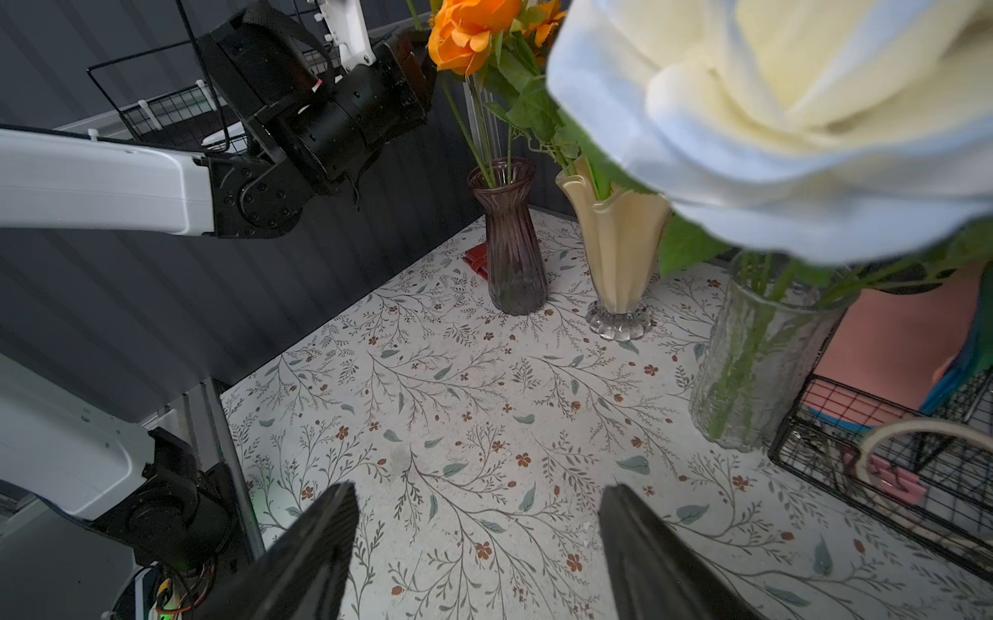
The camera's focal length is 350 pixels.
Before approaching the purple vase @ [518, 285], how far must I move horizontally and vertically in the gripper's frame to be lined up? 53 mm to the right and 126 mm down
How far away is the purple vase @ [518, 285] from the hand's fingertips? 446 mm
